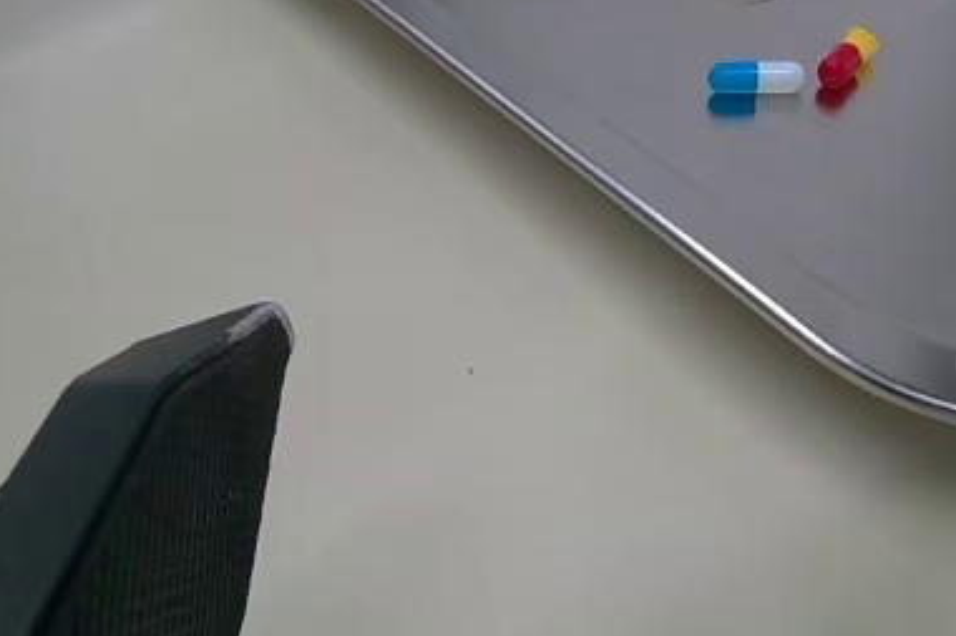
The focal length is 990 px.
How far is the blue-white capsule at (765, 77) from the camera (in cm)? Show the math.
Physical size ≈ 2.1 cm
Edges: (708, 77), (803, 77)
Size in pixels = 803 − 708 = 95 px
Depth = focal length × physical size ÷ size in pixels = 990 × 2.1 ÷ 95 = 21.9 cm
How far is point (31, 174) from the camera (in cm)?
23.2
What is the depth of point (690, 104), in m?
0.23
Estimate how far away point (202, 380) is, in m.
0.08
